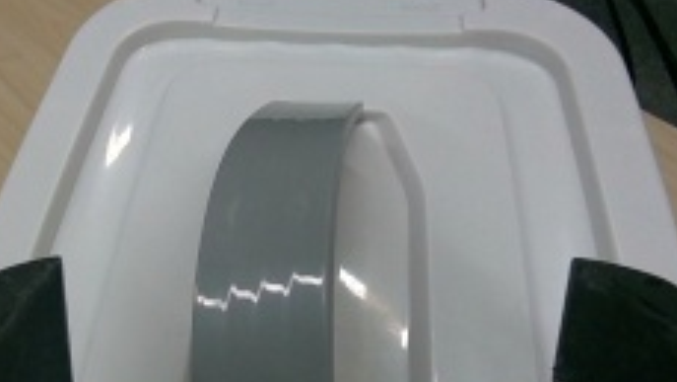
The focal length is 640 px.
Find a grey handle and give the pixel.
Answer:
[273, 339]

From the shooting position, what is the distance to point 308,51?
0.743 ft

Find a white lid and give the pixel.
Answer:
[533, 191]

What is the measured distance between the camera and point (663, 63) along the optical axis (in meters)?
1.377

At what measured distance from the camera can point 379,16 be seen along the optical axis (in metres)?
0.227

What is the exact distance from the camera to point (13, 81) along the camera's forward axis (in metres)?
0.370

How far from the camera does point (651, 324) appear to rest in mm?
78

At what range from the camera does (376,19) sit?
226 mm

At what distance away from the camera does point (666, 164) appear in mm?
356
